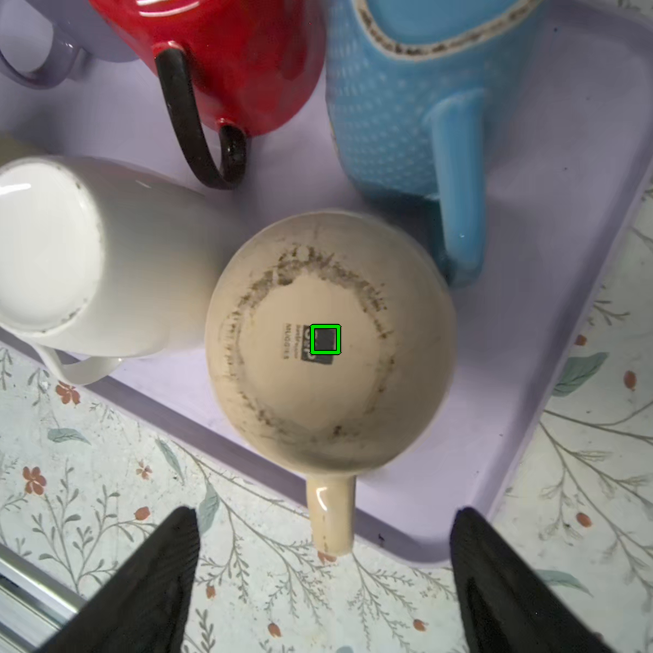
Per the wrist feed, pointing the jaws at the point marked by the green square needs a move up.
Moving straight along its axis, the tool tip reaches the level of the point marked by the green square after 3.8cm.
